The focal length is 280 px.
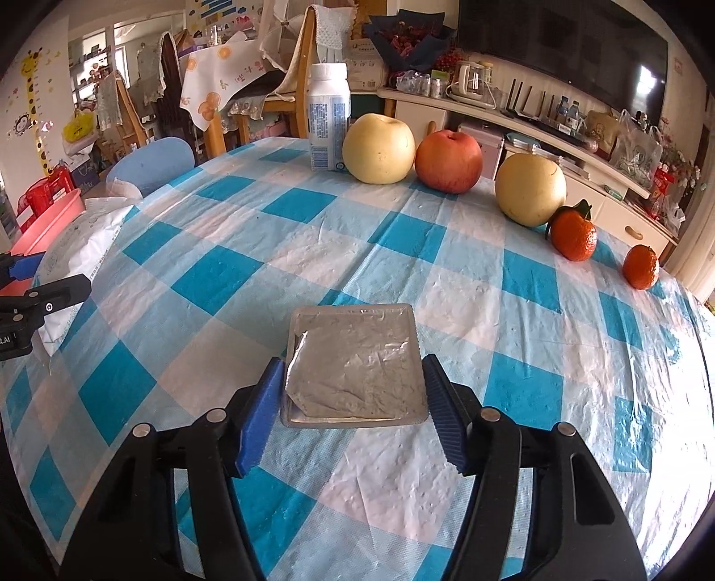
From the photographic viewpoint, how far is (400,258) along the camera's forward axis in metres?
0.202

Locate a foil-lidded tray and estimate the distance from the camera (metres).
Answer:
(355, 362), 0.116 metres

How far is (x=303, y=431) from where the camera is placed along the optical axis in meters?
0.117

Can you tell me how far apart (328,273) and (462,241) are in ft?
0.393

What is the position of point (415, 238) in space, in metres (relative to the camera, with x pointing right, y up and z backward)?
(0.051, 0.044, -0.219)

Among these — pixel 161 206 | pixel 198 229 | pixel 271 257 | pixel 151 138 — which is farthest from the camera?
pixel 151 138

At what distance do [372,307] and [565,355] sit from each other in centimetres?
14.0

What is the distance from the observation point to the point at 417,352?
12.0cm

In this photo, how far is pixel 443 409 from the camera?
8.5 centimetres

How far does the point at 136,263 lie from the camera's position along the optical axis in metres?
0.194

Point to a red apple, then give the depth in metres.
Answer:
(449, 161), 0.246 metres

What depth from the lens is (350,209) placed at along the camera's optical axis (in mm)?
248

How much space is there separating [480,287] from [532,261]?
0.076 metres

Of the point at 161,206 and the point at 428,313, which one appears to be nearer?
the point at 428,313

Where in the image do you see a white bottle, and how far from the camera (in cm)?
(330, 116), 25.8 cm

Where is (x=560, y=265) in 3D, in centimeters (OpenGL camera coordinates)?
(19.7, 2.5, -20.5)

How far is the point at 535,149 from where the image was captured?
937 mm

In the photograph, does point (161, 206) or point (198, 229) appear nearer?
point (198, 229)

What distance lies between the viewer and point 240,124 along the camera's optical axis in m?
1.211

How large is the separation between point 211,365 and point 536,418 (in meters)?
0.186
